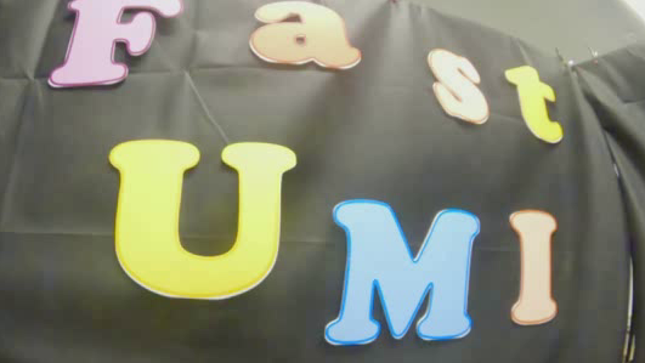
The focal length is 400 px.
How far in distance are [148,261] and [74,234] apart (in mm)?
152

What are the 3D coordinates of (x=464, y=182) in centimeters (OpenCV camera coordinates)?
(33.5, -1.4, 87.3)

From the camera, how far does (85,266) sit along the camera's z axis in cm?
56.8

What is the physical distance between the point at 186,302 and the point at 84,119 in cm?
46.1

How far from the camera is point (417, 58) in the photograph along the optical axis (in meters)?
0.963

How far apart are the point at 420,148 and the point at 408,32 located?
0.408m

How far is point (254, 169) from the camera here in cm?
72.1

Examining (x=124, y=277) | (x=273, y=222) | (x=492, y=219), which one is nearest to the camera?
(x=124, y=277)

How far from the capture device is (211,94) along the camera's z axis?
2.504ft

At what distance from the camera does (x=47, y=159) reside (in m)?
0.611

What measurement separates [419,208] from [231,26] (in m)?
0.615

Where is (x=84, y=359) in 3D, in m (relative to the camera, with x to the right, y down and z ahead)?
(-0.403, 0.347, 0.510)

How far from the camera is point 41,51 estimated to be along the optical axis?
687 mm

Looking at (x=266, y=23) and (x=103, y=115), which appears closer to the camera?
(x=103, y=115)

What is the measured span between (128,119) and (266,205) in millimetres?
334

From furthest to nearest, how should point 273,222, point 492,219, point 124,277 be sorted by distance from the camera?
point 492,219 → point 273,222 → point 124,277

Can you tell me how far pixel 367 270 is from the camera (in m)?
0.722

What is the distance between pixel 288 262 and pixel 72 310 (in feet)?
1.334

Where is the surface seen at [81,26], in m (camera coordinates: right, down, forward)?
(-0.515, -0.468, 0.745)

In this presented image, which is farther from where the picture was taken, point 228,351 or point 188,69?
point 188,69

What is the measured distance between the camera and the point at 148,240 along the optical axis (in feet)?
2.028

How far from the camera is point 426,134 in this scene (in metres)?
0.882
